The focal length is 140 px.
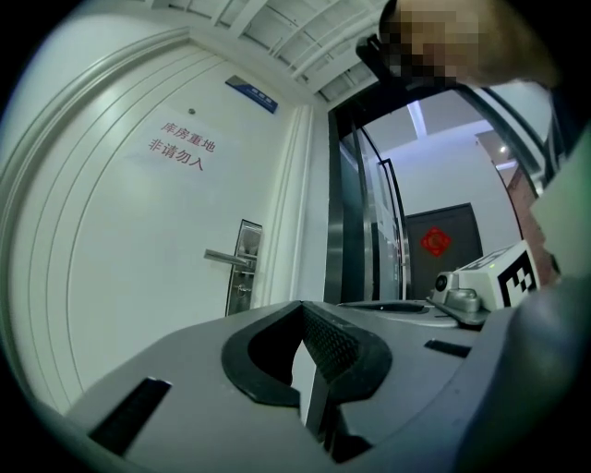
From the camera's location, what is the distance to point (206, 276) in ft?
1.023

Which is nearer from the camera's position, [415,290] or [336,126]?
[336,126]

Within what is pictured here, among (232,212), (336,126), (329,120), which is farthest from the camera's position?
(329,120)

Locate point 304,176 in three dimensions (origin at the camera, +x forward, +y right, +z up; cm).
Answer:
(56.1, 3.0, 24.9)

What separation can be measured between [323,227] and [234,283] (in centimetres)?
44.3

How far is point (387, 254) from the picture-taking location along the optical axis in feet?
2.515

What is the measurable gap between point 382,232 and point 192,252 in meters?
0.863

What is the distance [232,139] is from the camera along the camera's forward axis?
411 mm

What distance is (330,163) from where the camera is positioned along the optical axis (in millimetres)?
817

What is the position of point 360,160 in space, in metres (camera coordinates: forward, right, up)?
(0.670, 0.347, 0.414)

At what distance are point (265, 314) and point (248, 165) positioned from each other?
1.622 ft

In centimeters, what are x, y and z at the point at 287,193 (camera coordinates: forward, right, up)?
(50.2, -3.5, 15.7)

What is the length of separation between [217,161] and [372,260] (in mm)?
645

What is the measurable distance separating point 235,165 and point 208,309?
44.0 centimetres

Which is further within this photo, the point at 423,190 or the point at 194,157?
the point at 423,190

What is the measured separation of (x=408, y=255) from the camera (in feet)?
3.285

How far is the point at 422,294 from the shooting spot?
2.518 meters

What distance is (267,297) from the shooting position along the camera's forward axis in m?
0.384

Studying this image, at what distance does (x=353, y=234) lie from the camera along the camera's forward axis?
2.168 feet

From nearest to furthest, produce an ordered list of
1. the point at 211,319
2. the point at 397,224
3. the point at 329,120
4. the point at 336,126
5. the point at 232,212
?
the point at 211,319 → the point at 232,212 → the point at 336,126 → the point at 329,120 → the point at 397,224

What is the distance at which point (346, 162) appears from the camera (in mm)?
803

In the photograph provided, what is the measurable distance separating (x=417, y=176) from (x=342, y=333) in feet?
14.683

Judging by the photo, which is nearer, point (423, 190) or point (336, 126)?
point (336, 126)
